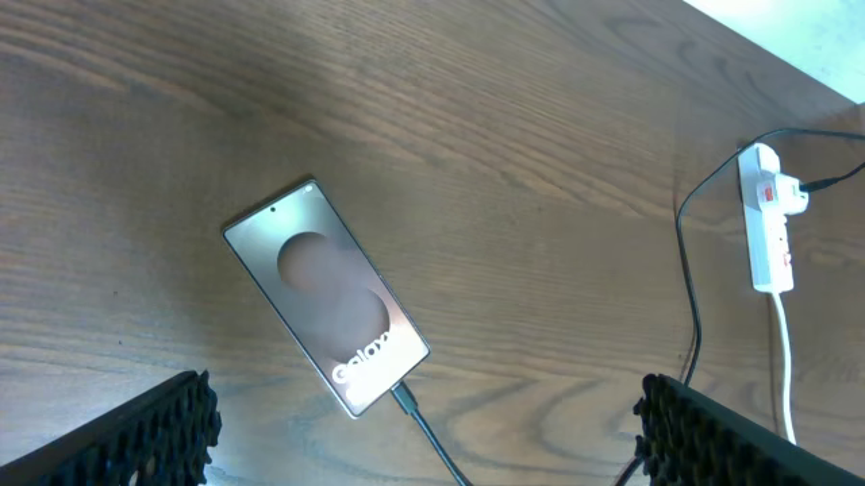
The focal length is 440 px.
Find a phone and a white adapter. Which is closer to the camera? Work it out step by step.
Phone: at (322, 285), depth ≈ 32.7 cm
White adapter: at (773, 197), depth ≈ 56.7 cm
Comparison: 32.7 < 56.7
Closer: phone
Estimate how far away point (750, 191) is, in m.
0.601
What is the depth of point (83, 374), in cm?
25.5
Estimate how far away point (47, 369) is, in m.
0.248
